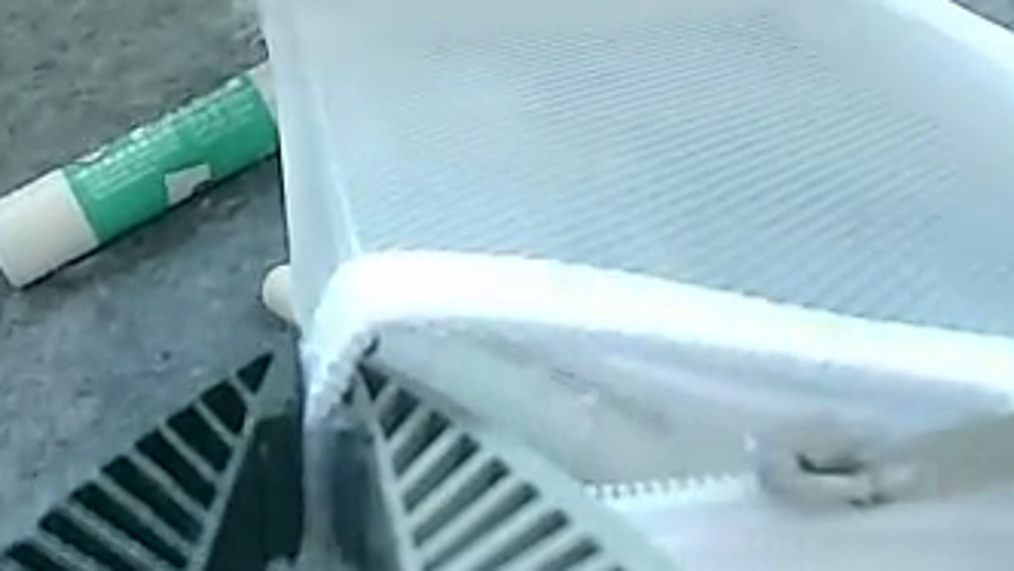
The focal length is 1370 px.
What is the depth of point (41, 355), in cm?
31.2
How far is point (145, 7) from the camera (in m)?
0.39
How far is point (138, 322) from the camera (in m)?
0.31
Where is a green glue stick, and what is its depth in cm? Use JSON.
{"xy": [123, 184], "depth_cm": 32.1}
